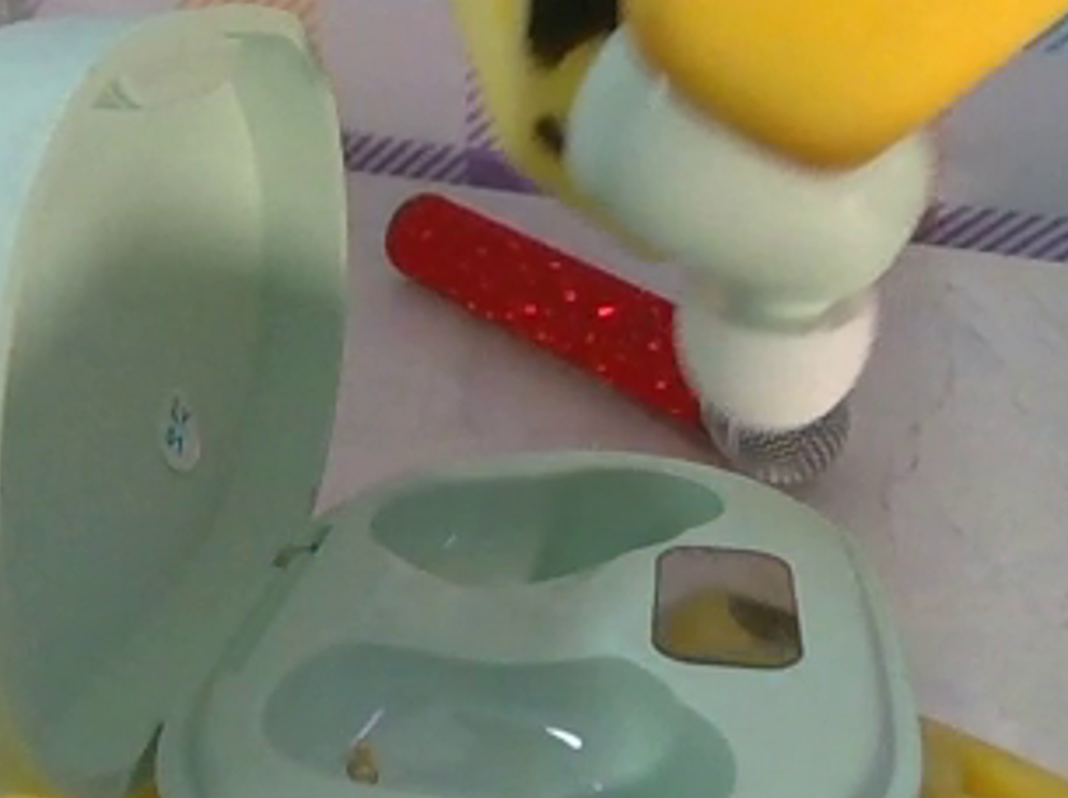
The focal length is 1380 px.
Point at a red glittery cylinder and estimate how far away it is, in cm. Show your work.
Location: (544, 309)
Edges: (533, 346), (580, 261)
Size in pixels = √((580 - 533)² + (346 - 261)²) = 97 px
True size ≈ 4.0 cm
Distance from the camera = focal length × true size / size in pixels = 1380 × 4.0 / 97 = 56.9 cm
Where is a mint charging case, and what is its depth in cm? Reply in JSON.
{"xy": [526, 782], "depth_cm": 6.8}
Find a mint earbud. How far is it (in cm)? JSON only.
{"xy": [754, 222], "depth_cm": 7.4}
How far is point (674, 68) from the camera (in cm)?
7.0
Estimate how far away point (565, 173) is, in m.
0.082
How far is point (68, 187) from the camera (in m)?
0.069
